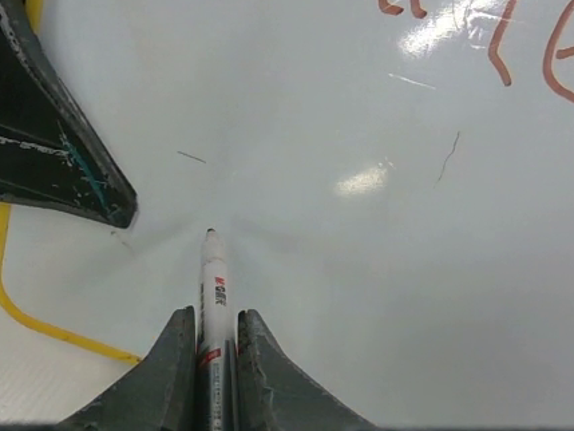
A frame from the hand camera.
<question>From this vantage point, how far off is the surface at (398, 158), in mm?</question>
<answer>Maybe 216 mm.</answer>
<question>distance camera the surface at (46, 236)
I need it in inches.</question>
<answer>9.2 in from the camera.</answer>
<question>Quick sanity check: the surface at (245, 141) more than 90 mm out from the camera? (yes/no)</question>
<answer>Yes</answer>
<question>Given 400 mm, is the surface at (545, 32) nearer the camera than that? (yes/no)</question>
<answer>Yes</answer>
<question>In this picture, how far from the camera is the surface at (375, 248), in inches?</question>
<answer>I'd say 9.1 in.</answer>
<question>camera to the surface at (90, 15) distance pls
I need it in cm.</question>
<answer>Somewhere near 19.8 cm.</answer>
